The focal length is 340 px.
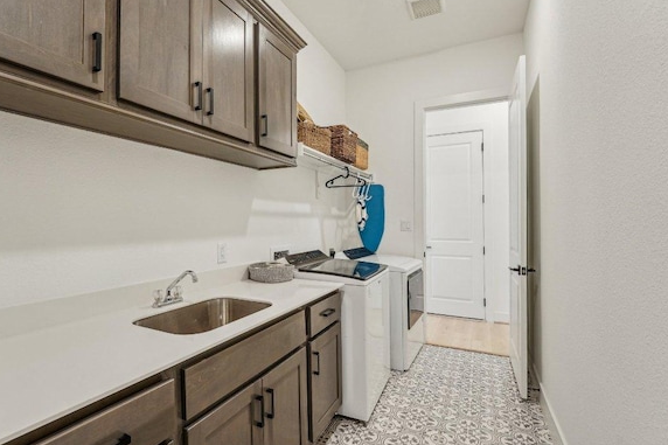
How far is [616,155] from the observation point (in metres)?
1.07

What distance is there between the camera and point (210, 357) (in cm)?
106

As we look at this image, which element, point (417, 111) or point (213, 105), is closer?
point (213, 105)

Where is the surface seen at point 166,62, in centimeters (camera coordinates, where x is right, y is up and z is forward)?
(-63, 60, 124)

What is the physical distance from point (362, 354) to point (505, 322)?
2776 mm

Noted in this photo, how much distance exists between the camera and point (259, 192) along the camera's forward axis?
228 cm

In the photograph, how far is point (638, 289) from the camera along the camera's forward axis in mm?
935

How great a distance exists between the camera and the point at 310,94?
2.94 metres

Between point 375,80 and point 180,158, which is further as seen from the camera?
point 375,80

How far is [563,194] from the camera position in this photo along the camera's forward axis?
5.43 ft

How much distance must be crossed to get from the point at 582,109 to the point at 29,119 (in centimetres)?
205

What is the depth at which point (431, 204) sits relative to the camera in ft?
14.5

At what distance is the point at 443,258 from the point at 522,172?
2205 millimetres

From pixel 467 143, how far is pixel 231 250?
3.34 meters

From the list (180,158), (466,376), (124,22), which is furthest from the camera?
(466,376)

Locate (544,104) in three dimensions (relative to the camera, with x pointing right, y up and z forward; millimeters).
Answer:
(1267, 711, 2063)

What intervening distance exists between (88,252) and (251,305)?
2.28 feet

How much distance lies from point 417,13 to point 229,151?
2.01 m

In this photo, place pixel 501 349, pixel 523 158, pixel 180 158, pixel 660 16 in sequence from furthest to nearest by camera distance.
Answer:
1. pixel 501 349
2. pixel 523 158
3. pixel 180 158
4. pixel 660 16

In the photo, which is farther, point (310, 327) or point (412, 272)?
point (412, 272)

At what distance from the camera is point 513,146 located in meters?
2.67

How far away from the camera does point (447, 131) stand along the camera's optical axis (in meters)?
4.27

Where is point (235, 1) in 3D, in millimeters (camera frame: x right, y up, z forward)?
(-469, 1047, 1584)
